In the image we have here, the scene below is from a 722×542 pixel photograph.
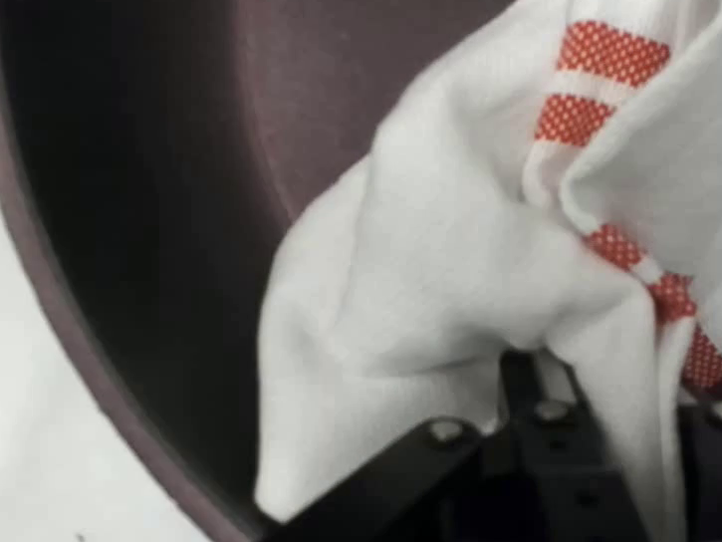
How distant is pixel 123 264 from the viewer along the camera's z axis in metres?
0.161

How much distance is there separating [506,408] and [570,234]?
3.7 centimetres

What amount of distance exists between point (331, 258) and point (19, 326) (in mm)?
107

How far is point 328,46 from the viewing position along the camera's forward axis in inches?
7.78

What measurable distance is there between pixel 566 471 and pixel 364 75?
12.7 cm

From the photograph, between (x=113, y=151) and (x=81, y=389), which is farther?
(x=81, y=389)

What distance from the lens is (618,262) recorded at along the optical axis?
145 mm

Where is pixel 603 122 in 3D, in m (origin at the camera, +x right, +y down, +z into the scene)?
(0.051, -0.032, 0.151)

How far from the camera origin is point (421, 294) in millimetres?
143

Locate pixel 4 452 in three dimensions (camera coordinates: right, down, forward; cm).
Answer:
(-9.9, 5.1, 21.6)

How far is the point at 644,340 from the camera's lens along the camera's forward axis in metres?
0.134

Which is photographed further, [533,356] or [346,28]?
[346,28]

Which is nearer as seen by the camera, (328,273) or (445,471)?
(445,471)

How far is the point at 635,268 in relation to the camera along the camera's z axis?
14.5 centimetres

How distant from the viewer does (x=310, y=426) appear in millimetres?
145

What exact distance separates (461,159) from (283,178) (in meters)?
0.067

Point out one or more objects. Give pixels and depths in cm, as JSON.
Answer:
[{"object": "tea towel", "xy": [446, 257], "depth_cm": 14.1}]

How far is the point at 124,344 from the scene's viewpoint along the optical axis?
149mm
